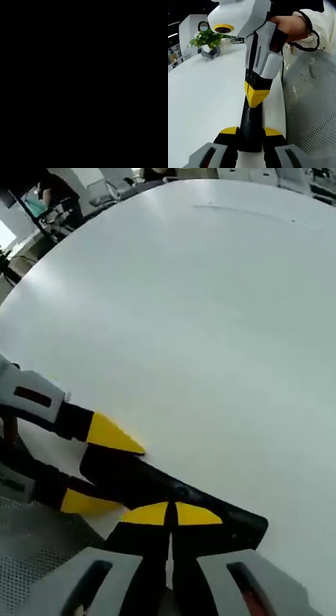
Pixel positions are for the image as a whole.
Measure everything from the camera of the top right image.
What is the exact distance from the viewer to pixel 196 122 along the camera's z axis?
0.390ft

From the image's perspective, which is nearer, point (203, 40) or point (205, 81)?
point (205, 81)

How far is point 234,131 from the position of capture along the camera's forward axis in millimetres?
83

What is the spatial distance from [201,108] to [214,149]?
14.3cm

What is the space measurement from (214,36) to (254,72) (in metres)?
0.593

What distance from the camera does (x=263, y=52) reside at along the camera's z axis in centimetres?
7.9

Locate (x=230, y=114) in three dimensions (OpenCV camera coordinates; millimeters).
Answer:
(-46, 65, 145)

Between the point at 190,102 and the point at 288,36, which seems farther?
the point at 190,102

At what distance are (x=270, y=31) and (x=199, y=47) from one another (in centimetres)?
72.0

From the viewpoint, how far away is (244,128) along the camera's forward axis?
0.344ft

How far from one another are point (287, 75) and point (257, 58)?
7.57 inches

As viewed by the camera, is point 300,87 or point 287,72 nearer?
point 300,87

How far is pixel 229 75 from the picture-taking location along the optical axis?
276mm

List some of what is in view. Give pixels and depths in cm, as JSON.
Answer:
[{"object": "green potted plant", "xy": [207, 38], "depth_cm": 44.9}]

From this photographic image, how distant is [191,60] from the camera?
0.582 metres

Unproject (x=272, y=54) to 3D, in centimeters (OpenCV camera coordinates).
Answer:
(2.2, -3.3, 7.5)

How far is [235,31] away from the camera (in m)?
0.091

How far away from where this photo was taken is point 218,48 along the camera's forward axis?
1.718ft
